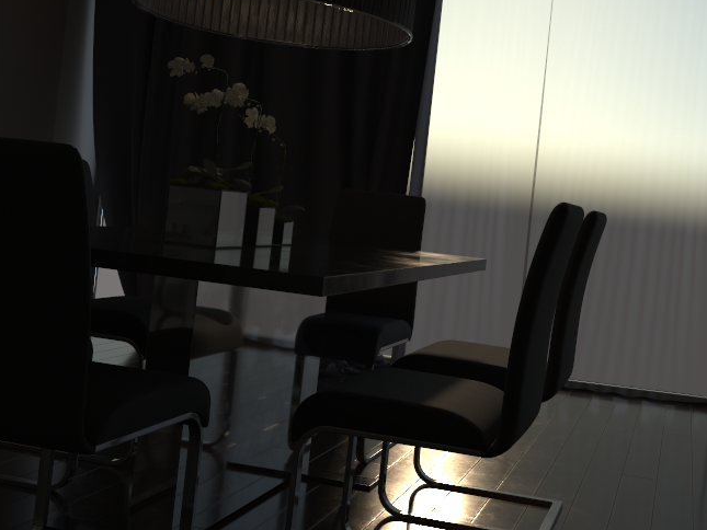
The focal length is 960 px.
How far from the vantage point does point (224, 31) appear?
315 cm

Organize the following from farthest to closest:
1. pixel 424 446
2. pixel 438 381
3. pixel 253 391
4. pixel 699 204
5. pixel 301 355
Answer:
pixel 699 204 → pixel 301 355 → pixel 253 391 → pixel 438 381 → pixel 424 446

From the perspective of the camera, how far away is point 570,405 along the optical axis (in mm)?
4852

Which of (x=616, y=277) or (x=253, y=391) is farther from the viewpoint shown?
(x=616, y=277)

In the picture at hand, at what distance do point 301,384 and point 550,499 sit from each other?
89 cm

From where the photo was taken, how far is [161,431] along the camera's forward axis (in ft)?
8.15

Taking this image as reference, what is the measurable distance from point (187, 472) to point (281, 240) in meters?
0.87

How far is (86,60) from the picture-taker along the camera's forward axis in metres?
5.73

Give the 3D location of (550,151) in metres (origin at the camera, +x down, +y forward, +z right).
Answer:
(-0.63, 5.29, 1.10)

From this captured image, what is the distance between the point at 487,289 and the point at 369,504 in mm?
2532

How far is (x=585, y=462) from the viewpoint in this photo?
12.2 feet

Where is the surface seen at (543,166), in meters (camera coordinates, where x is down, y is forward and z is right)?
(-0.55, 5.28, 1.06)

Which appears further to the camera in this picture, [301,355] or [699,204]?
[699,204]

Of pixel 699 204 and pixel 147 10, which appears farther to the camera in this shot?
pixel 699 204

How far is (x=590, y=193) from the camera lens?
5.27 metres

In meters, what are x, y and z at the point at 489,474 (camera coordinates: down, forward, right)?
(0.75, 3.45, 0.49)

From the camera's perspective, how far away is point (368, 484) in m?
3.17

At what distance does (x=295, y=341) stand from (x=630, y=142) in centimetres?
284

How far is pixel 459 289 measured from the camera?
5461 millimetres

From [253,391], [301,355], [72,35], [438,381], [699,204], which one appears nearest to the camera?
[438,381]

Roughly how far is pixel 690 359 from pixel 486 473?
2.15 m

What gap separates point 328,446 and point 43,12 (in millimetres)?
3003

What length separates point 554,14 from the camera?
5.24 metres
